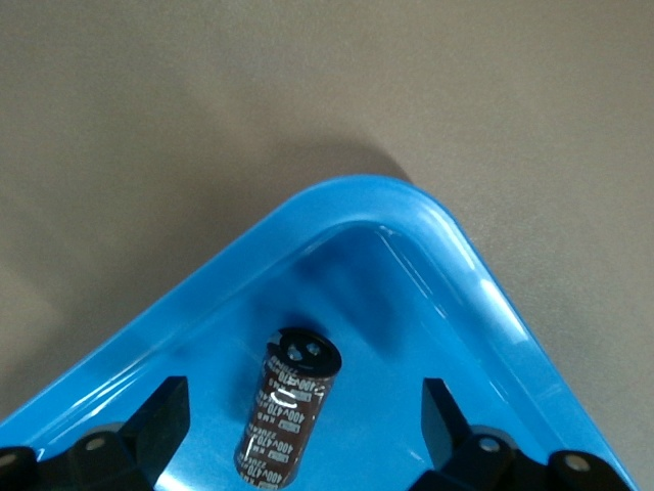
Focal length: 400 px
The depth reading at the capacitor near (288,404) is 144 millimetres.
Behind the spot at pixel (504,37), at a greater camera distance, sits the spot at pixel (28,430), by 20 millimetres.
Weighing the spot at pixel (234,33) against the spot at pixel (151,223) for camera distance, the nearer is the spot at pixel (234,33).
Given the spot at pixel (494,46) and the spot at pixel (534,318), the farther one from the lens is the spot at pixel (534,318).
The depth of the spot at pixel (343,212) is 115 millimetres.
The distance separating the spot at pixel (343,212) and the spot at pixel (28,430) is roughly 145 millimetres.
